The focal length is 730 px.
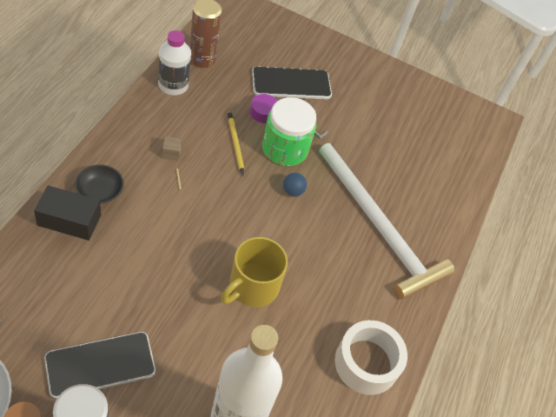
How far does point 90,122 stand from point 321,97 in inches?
38.29

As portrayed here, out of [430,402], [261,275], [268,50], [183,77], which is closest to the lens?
[261,275]

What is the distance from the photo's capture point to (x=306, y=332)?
115.1 cm

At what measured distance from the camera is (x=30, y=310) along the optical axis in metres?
1.100

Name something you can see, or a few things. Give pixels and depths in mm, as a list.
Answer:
- hammer [388, 231]: 1256 mm
- bottle [174, 64]: 1322 mm

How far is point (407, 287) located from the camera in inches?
47.05

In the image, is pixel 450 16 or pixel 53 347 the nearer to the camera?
pixel 53 347

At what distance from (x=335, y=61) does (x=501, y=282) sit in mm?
920

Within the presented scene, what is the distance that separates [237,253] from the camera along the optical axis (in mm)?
1120

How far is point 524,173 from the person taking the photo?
2322 millimetres

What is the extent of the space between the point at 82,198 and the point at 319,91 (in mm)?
522

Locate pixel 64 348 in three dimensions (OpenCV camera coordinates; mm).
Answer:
(-310, 204, 1066)

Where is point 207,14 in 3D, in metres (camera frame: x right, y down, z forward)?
(-0.128, -0.352, 1.330)

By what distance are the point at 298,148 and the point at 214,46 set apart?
279 millimetres

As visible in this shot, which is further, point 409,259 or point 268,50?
point 268,50

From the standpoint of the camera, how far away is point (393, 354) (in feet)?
3.704

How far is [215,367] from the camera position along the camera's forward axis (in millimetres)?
1095

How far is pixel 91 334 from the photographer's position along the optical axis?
43.08 inches
